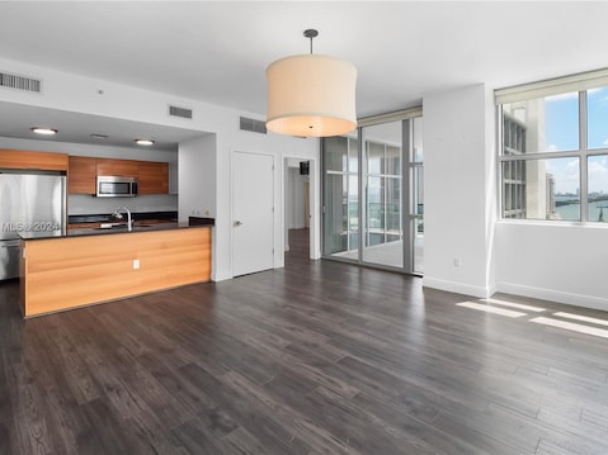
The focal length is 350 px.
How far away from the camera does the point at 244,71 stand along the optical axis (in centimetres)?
401

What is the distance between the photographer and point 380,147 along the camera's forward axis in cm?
665

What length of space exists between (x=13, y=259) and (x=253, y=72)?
5030mm

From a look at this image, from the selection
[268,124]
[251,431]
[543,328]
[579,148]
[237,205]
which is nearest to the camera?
[251,431]

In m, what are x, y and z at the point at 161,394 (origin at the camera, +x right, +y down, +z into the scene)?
(-0.97, 1.14, 2.36)

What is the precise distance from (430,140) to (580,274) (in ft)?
8.22

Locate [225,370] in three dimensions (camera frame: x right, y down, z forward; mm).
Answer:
(-611, 1111, 2692)

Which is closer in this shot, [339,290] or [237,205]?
[339,290]

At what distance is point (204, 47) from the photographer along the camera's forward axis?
3.40 metres

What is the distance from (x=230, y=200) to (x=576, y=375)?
4.79 m

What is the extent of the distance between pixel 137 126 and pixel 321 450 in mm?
4678

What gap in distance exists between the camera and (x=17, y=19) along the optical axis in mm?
2857

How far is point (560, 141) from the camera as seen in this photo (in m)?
4.41

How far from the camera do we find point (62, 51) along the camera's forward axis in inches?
135

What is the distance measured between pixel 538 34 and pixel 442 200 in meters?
2.26

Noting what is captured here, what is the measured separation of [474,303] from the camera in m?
4.39

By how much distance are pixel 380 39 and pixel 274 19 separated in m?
1.03

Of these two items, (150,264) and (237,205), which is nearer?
(150,264)

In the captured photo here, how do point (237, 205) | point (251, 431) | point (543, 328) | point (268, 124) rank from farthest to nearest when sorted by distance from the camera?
point (237, 205) > point (543, 328) > point (268, 124) > point (251, 431)

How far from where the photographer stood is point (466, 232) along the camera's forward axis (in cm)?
478

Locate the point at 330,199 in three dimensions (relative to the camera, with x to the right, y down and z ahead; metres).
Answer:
(0.56, -0.59, 7.30)

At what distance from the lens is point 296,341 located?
3.22 m

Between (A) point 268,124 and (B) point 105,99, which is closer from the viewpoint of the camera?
(A) point 268,124
